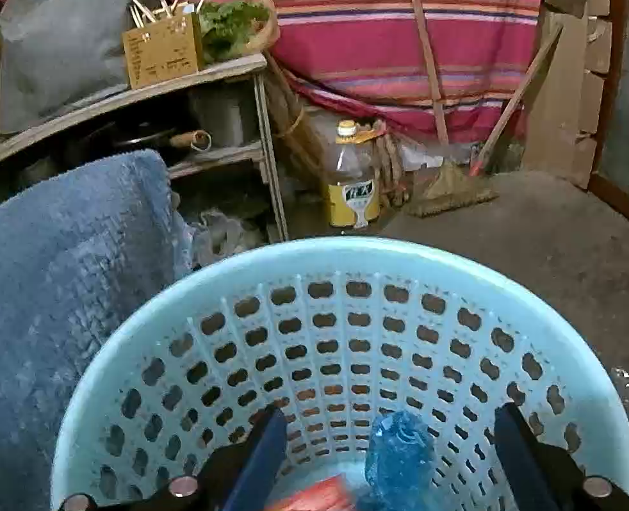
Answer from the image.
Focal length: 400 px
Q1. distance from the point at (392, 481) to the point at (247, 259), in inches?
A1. 8.0 inches

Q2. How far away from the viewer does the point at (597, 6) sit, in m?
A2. 0.911 metres

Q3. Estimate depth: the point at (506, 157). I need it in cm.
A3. 135.5 centimetres

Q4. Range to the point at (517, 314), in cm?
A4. 17.9 centimetres

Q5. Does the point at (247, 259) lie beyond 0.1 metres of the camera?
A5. yes

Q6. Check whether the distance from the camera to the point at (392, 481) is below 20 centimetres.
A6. no

